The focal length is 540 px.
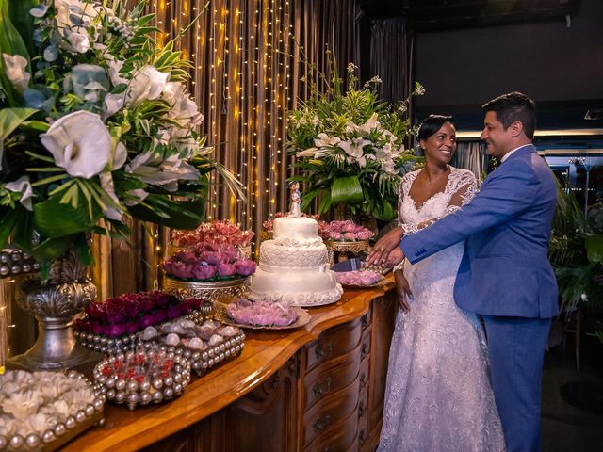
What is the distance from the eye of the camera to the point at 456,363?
2850 mm

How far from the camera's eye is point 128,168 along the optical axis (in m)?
1.21

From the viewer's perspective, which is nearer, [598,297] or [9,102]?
[9,102]

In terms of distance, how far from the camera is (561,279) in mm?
4133

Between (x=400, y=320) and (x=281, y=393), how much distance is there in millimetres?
1416

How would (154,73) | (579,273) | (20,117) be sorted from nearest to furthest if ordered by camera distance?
(20,117) → (154,73) → (579,273)

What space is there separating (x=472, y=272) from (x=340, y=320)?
0.92m

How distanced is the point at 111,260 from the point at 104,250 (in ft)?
0.37

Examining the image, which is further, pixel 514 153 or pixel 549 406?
pixel 549 406

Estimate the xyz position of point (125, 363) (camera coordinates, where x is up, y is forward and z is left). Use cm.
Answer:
(-33, 129, 43)

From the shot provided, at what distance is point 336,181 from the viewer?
3.37 meters

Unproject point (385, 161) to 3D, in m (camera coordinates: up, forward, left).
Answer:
(0.40, 3.34, -0.53)

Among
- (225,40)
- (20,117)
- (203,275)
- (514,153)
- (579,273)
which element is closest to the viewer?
(20,117)

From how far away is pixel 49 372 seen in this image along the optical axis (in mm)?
1145

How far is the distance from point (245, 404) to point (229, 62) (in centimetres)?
238

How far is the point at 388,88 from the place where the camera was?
635cm

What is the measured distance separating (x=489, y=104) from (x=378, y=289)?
112 cm

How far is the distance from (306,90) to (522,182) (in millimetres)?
2301

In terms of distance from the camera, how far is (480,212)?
2.52 m

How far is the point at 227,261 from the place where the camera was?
201 centimetres

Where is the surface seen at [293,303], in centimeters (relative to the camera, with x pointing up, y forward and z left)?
(-33, 229, 3)

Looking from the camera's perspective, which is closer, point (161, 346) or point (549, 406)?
point (161, 346)

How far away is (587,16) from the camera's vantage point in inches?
237
